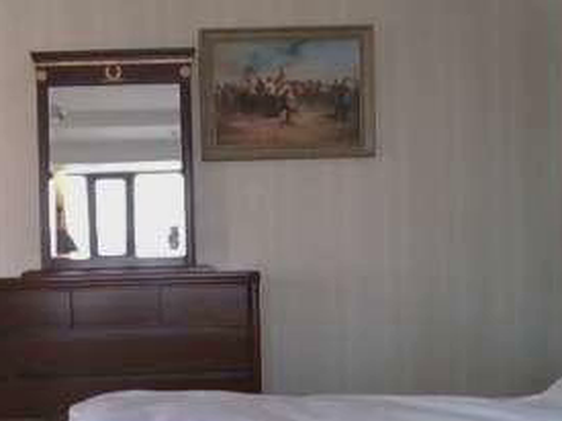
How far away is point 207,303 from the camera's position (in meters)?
3.214

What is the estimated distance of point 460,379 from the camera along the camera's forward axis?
12.615 feet

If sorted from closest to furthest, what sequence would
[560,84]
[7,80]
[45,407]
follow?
1. [45,407]
2. [7,80]
3. [560,84]

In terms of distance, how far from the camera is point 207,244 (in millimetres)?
3692

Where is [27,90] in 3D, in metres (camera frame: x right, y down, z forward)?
(-1.154, -0.547, 3.593)

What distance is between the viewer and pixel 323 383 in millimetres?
3713

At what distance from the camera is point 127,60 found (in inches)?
141.58

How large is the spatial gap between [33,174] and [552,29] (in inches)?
98.23

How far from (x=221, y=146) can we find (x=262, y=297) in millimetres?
718

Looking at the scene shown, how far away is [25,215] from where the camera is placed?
3554mm

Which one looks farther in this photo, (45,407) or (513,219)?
(513,219)

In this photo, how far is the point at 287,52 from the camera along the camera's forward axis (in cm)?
380.3

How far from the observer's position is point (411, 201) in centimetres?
386.6

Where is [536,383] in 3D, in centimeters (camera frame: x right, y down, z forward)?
(117.0, 81.0, 389.6)

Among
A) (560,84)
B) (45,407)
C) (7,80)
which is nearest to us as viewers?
(45,407)

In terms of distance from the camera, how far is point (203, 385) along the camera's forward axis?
3183mm

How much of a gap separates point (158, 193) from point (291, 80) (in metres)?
0.801

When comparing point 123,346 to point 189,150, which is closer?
point 123,346

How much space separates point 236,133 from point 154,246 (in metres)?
0.637

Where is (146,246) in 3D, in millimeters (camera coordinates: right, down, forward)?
(-614, 164, 3618)

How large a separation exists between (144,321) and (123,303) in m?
0.110

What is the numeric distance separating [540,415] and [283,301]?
7.277 ft

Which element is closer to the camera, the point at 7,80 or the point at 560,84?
the point at 7,80
